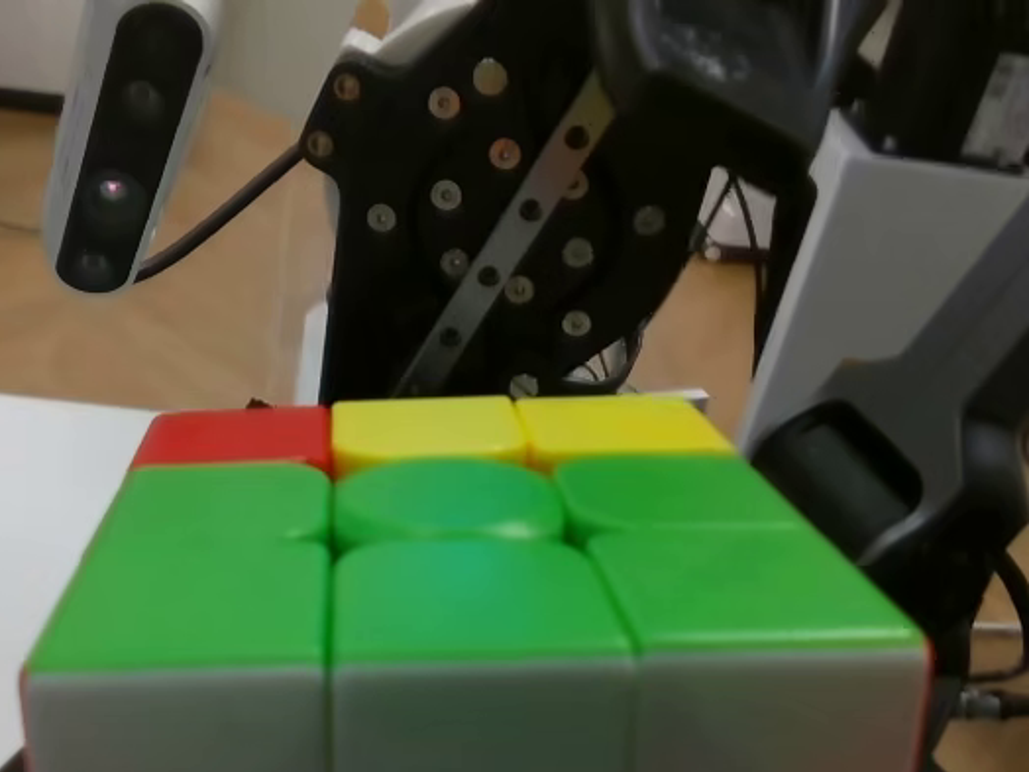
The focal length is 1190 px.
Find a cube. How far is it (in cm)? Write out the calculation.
Location: (482, 653)
Edge pixels: (332, 727), (629, 727)
Size in pixels = 629 - 332 = 297 px
Real size ≈ 1.8 cm
Depth = focal length * real size / size in pixels = 1190 * 1.8 / 297 = 7.2 cm
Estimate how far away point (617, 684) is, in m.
0.073
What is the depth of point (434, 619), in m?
0.076
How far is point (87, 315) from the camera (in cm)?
222.6
